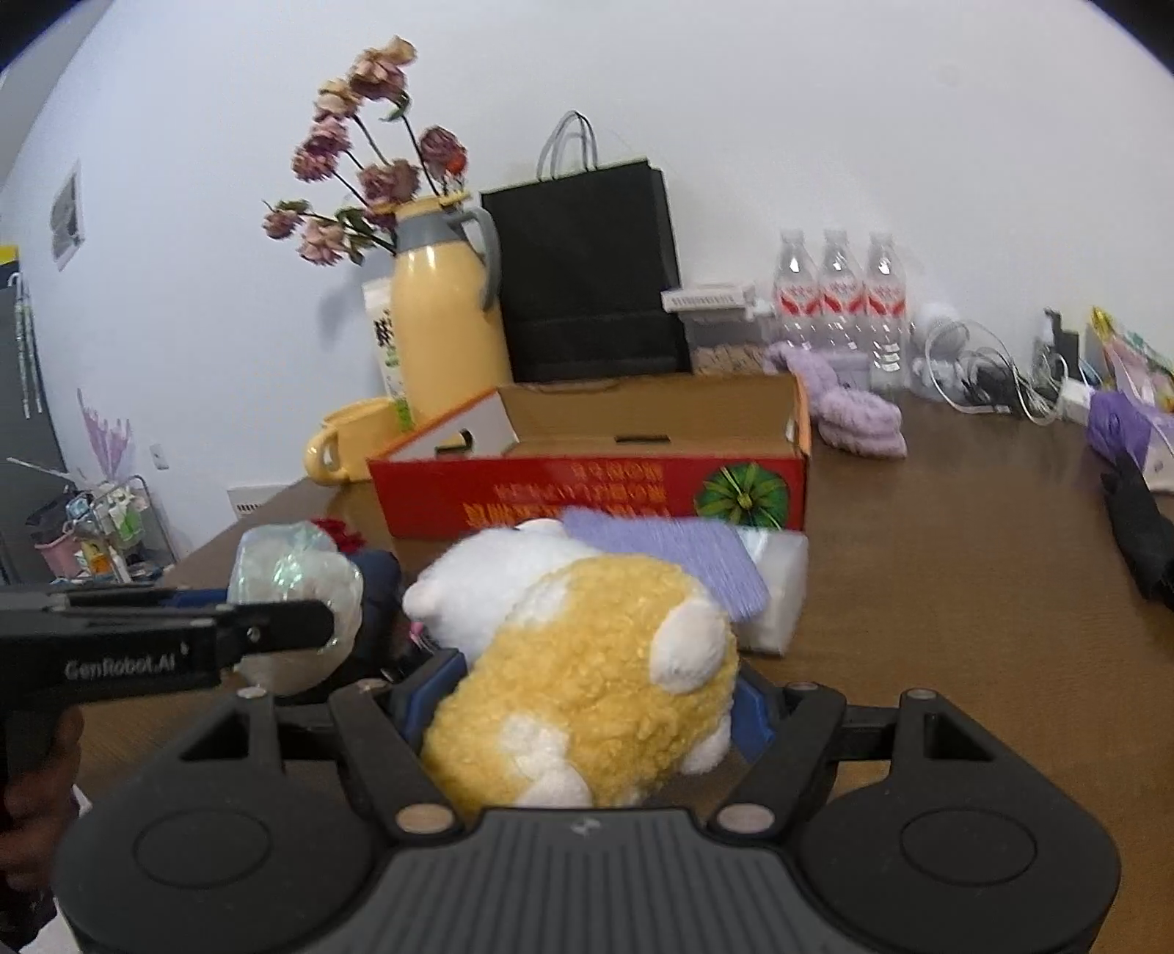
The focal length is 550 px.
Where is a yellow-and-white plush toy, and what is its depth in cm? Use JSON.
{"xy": [596, 690], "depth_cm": 10.4}
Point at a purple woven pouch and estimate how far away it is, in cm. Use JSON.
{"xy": [706, 548], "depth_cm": 26.1}
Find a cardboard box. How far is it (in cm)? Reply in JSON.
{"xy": [703, 472], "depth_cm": 33.0}
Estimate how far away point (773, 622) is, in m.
0.25
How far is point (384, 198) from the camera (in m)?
0.59
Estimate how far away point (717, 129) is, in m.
0.61
